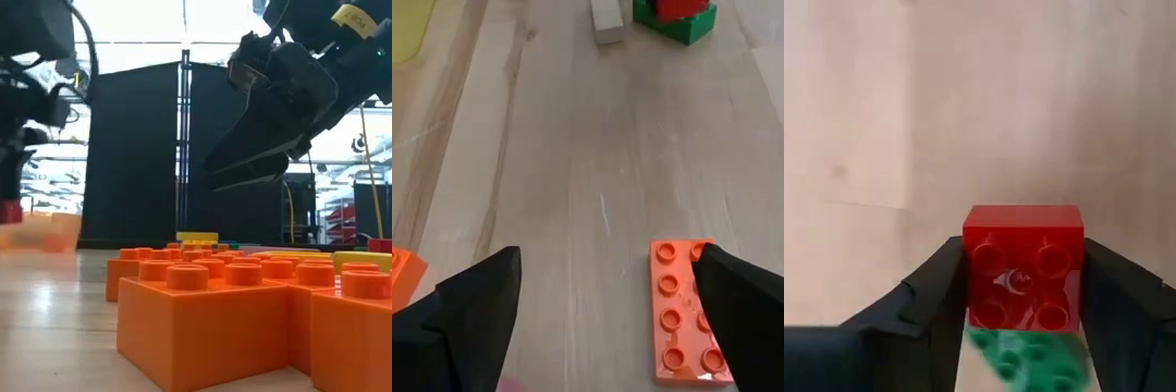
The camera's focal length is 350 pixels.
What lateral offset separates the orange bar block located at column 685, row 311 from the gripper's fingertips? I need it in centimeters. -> 3.8 centimeters to the right
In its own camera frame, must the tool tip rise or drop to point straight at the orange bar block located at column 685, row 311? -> down
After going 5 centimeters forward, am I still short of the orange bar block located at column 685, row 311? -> no
